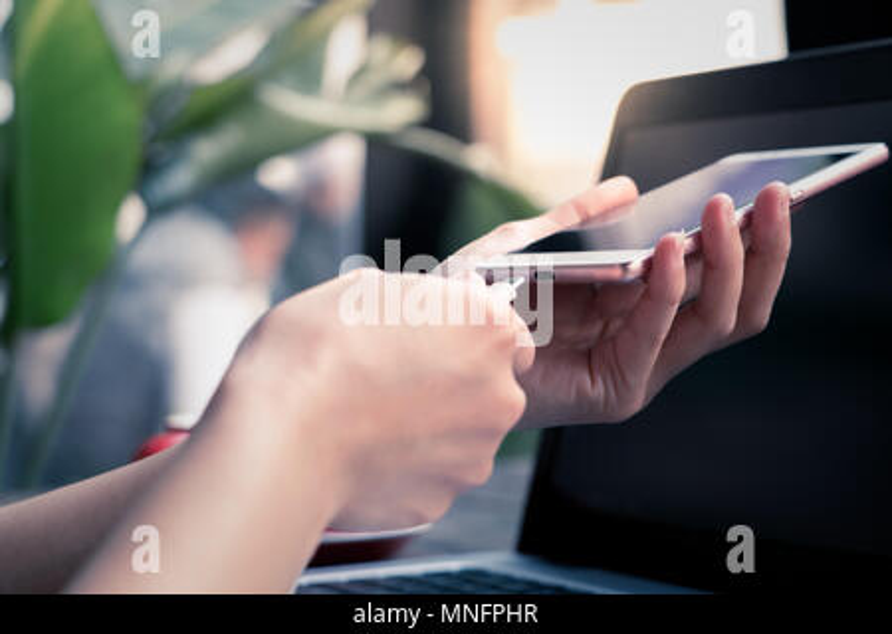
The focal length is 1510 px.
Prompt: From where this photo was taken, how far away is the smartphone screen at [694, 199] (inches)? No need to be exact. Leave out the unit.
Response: 22

